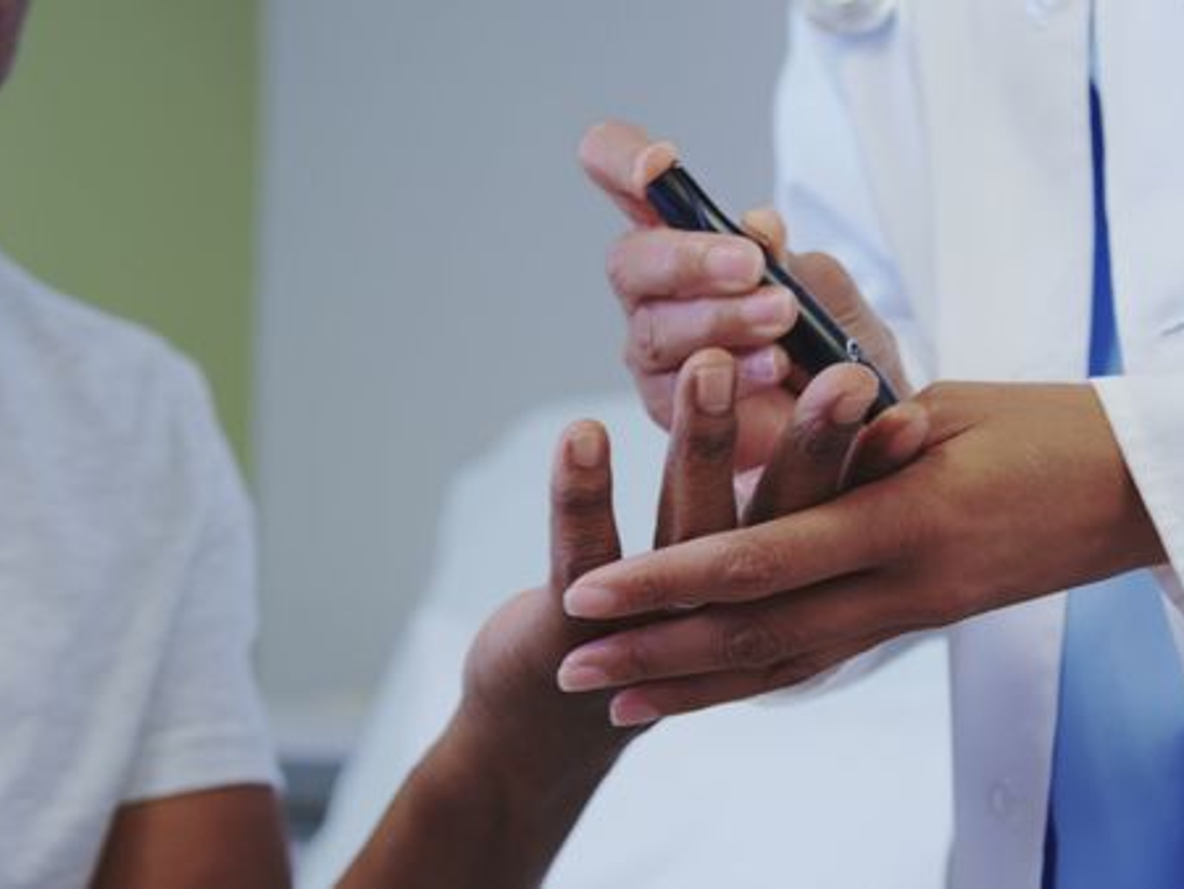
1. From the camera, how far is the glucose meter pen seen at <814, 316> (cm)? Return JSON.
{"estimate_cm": 92.0}
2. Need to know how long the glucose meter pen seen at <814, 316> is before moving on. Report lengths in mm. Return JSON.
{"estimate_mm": 98}
